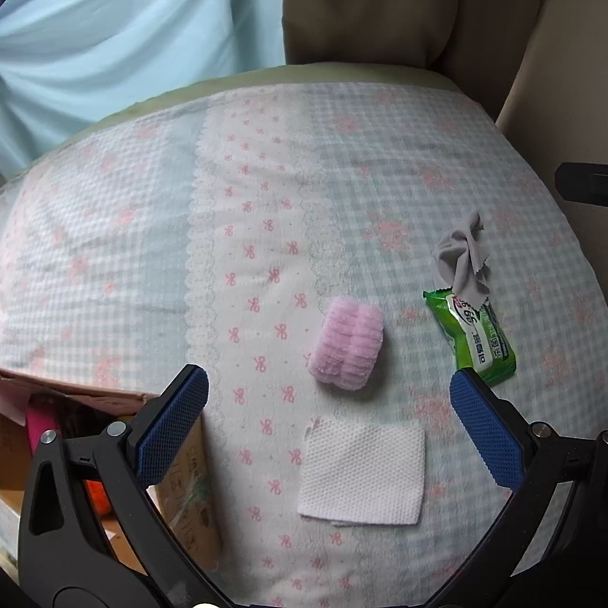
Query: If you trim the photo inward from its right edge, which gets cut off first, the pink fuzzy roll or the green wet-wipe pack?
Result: the green wet-wipe pack
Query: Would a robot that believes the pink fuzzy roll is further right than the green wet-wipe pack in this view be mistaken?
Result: yes
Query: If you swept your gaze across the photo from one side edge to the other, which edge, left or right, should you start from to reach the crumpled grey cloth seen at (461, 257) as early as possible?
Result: right
